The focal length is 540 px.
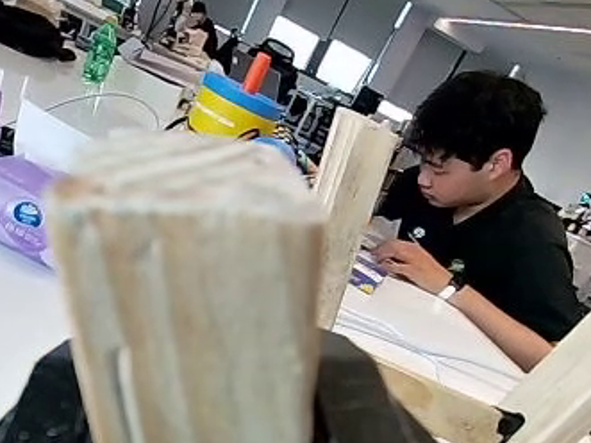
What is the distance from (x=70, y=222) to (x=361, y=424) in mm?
39

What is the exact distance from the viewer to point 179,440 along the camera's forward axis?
0.187ft

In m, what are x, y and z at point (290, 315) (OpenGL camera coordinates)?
(-0.001, -0.010, -0.058)

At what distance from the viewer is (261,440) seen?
5.8cm

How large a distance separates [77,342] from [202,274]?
0.051ft

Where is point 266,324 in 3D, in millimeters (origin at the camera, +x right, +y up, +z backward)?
(-3, -11, -57)

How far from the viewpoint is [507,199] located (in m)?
1.161

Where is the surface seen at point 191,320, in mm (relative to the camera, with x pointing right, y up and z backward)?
(-11, -10, -55)

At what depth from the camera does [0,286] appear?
0.396 meters

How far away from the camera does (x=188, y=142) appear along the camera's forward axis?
7.2 cm

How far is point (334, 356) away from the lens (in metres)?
0.073

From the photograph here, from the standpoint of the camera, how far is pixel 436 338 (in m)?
0.821

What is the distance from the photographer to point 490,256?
1126mm

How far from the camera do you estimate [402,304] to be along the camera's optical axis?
0.905 m
